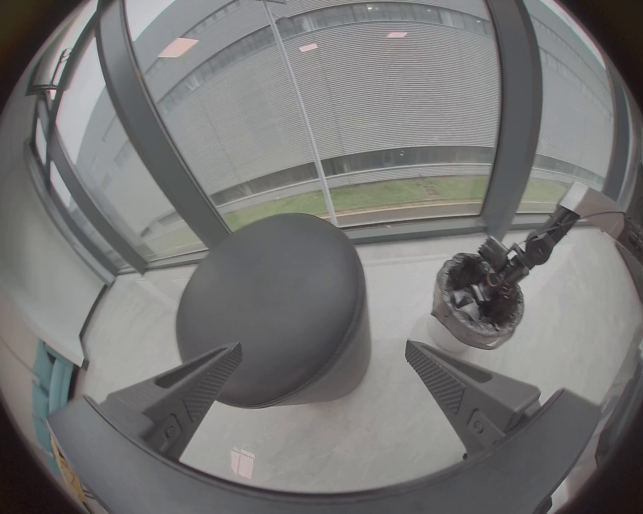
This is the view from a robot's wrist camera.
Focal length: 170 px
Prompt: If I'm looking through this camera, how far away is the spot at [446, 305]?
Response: The depth is 0.325 m.

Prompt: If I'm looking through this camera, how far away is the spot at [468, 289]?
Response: The depth is 0.420 m.

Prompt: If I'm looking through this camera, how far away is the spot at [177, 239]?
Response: The depth is 1.078 m.

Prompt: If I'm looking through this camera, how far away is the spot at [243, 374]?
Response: The depth is 0.147 m.

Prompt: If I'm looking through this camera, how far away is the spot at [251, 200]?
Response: The depth is 0.808 m.

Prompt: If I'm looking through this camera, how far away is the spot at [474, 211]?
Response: The depth is 0.691 m.

